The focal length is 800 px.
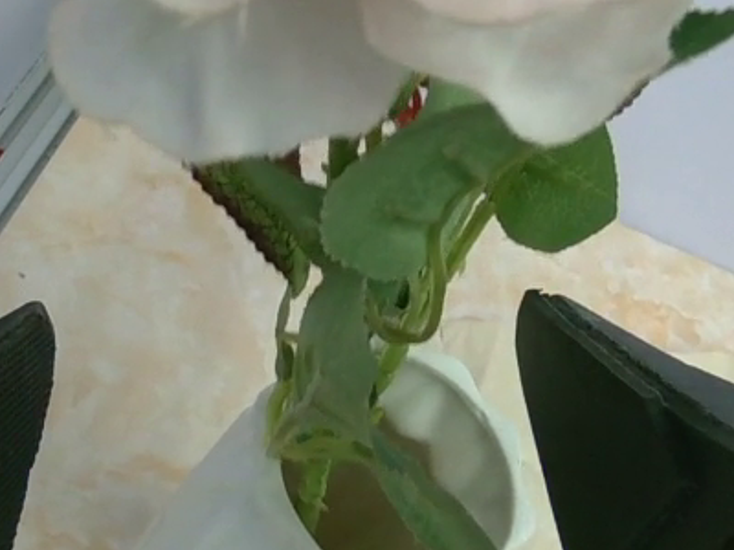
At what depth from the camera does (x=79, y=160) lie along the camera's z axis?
1.592 feet

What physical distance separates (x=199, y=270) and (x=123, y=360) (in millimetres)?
76

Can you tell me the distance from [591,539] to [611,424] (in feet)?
0.07

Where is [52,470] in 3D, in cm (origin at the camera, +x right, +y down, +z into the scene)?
(-15.5, 9.6, 38.4)

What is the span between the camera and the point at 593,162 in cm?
14.7

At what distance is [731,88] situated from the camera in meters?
0.55

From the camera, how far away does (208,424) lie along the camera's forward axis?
1.409ft

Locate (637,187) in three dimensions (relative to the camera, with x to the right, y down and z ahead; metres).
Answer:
(0.208, -0.069, 0.632)

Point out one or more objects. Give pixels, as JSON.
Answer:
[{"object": "stems", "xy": [314, 358]}]

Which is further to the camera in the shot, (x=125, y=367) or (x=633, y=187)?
(x=633, y=187)

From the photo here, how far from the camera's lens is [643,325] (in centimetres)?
60.4

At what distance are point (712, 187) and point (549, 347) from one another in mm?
540

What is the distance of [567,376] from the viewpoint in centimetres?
12.9

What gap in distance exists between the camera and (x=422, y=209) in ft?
0.30

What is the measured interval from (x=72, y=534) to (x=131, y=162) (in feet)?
0.77

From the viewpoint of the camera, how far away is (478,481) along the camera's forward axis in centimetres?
20.4

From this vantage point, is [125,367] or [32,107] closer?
[125,367]

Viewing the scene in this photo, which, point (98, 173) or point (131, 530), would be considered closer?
point (131, 530)
